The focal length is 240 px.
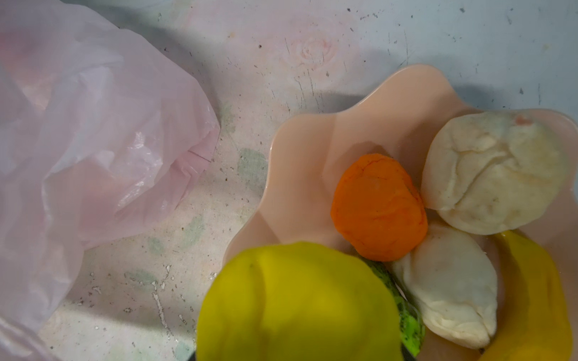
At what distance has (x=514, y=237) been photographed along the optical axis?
167 mm

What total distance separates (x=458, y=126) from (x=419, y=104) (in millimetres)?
38

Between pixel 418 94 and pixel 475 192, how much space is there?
75 millimetres

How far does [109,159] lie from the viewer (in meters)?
0.144

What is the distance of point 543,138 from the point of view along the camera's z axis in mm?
112

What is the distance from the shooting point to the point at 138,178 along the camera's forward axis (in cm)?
15.7

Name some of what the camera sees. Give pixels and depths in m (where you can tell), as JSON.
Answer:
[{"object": "yellow round fruit", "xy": [299, 314]}, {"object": "bowl", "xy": [299, 170], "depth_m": 0.188}]

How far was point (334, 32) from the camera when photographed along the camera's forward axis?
0.244 meters

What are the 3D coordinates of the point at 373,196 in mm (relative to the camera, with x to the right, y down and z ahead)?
(54, 10, 151)

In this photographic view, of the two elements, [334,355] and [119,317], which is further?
[119,317]

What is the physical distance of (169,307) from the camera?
23.2 cm

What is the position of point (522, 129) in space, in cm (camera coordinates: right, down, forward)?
(11.3, -2.3, 11.3)

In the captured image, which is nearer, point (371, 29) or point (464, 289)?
point (464, 289)

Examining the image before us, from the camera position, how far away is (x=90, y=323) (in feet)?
0.784

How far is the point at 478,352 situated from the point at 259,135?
0.240 meters

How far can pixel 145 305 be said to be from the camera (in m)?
0.235

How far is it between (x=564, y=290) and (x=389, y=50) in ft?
0.731

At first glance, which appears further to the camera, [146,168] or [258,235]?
[258,235]
